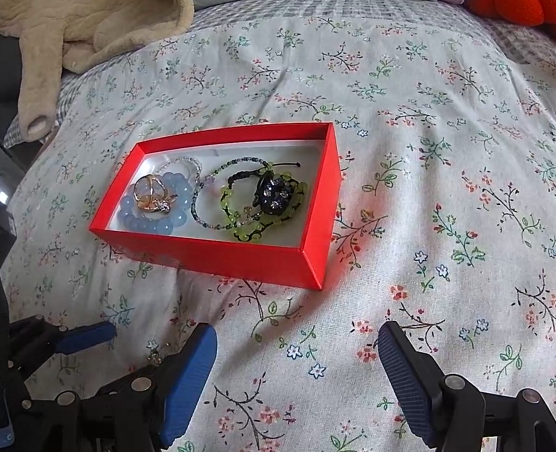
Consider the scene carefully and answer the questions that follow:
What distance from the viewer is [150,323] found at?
0.20m

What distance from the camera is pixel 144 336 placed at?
0.634ft

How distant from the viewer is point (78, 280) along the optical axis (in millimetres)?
237

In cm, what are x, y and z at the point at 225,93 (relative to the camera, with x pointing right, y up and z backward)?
(-7.4, 18.5, -36.3)

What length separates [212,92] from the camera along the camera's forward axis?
1.222 feet

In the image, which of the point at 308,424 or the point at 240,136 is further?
the point at 240,136

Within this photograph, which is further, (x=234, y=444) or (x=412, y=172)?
(x=412, y=172)

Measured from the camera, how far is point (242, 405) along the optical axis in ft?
0.49

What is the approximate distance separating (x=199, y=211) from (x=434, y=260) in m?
0.16

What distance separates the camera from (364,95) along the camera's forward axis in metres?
0.29

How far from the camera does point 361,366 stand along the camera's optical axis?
148mm

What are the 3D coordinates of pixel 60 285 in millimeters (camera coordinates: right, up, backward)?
(-239, -56, -238)

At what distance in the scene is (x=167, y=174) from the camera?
21.7 centimetres

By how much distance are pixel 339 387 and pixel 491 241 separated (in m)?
0.15

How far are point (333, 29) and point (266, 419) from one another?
0.45 metres

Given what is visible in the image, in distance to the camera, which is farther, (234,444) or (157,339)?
(157,339)

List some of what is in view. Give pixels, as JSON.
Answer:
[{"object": "beige blanket", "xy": [103, 7]}]

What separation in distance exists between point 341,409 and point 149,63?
0.57m
